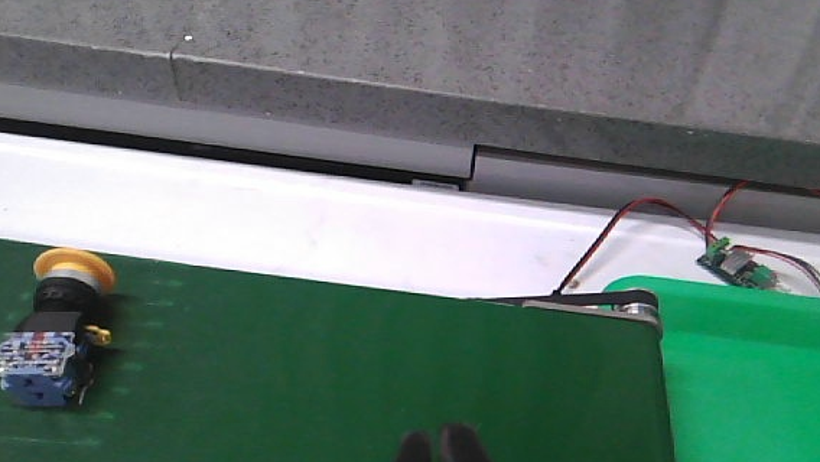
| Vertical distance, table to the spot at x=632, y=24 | 92 mm. |
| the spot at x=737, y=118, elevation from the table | 92 mm. |
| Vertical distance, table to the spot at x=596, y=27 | 92 mm. |
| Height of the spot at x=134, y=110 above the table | 33 mm. |
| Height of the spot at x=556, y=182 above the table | 16 mm. |
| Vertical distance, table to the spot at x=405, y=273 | 0 mm. |
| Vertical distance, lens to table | 355 mm. |
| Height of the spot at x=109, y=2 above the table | 92 mm. |
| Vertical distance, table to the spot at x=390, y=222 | 0 mm. |
